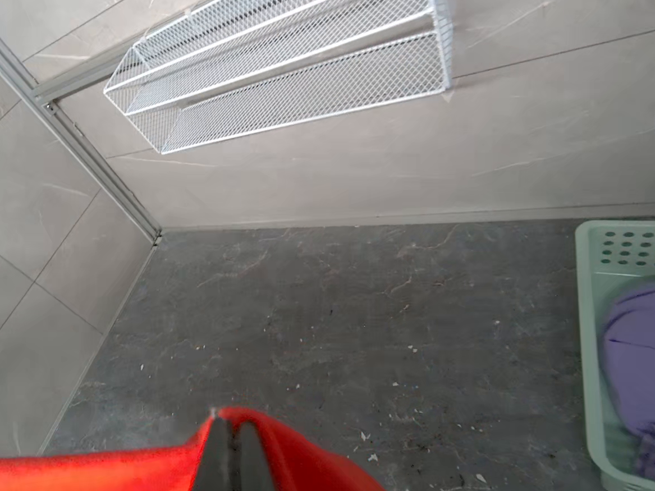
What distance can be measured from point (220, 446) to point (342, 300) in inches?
22.42

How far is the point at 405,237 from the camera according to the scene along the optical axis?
0.683 m

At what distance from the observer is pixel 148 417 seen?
621 millimetres

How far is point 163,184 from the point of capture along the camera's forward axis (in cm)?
82.5

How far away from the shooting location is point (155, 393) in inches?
25.35

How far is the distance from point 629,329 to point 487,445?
18.6 cm

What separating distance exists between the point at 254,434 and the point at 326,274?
60.4cm

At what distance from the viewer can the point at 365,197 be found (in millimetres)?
717

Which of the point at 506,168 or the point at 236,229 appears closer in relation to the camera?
the point at 506,168

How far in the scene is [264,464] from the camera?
78 millimetres

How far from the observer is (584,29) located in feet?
1.507

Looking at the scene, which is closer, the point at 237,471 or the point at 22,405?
the point at 237,471

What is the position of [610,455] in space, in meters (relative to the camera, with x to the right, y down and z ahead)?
(0.261, 0.187, 0.453)

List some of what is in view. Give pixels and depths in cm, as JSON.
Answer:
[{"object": "basket", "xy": [590, 354], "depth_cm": 43.4}]

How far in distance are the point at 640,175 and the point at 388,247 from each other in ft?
1.044

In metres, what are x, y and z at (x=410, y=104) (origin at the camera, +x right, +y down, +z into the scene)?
(0.108, -0.186, 0.558)

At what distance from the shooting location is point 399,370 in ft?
1.827

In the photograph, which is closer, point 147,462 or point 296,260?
point 147,462
